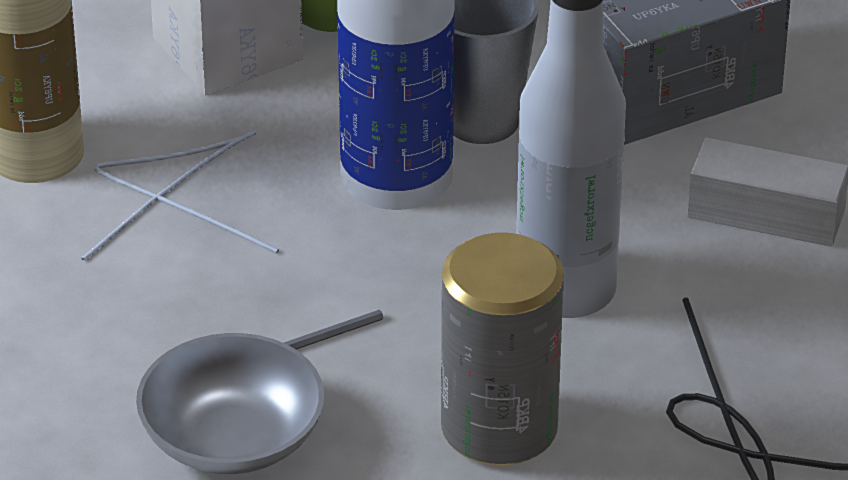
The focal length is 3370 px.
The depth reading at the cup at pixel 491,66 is 2.05 m.
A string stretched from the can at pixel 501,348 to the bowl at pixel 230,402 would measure 0.18 m.
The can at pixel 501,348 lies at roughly 1.82 m from the camera.
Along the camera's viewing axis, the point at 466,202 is 2.05 m out.
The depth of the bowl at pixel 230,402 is 1.91 m.
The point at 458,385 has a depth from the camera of 1.85 m.
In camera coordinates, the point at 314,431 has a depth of 1.90 m.
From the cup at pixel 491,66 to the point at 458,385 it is 0.27 m.
